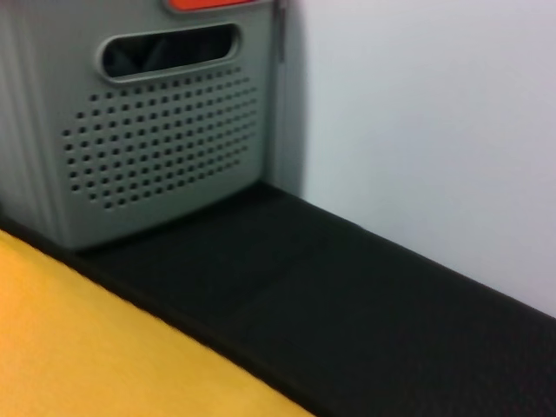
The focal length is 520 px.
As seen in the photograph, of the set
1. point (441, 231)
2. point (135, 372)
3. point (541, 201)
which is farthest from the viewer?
point (441, 231)

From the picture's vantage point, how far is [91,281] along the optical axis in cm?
36.5

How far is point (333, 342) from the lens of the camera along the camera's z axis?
32.0cm

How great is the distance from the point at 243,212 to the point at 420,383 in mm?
226

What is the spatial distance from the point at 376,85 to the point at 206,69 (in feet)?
0.431

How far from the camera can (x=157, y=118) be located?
38.7 cm

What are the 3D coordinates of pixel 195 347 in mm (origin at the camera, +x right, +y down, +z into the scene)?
(-52, 81, 310)

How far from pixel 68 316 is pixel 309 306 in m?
0.152

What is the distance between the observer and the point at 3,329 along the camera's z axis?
1.030 feet

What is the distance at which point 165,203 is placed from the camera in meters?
0.428

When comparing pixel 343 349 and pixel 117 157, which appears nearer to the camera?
pixel 343 349

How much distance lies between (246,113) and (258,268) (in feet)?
0.469

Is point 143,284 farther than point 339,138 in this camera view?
No

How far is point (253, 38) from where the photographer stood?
0.422 m

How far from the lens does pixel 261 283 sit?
37.2 cm

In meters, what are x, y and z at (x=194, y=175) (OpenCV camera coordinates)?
(-0.074, -0.029, 0.436)

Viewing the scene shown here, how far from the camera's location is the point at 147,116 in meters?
0.380

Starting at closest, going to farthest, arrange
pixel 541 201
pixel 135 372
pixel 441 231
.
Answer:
pixel 135 372, pixel 541 201, pixel 441 231

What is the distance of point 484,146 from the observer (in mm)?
363

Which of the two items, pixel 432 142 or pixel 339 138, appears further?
pixel 339 138

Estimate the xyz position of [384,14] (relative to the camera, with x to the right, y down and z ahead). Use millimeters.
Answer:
(73, -143, 387)

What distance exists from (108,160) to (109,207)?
0.133 feet

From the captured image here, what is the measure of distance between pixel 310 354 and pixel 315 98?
0.236 meters
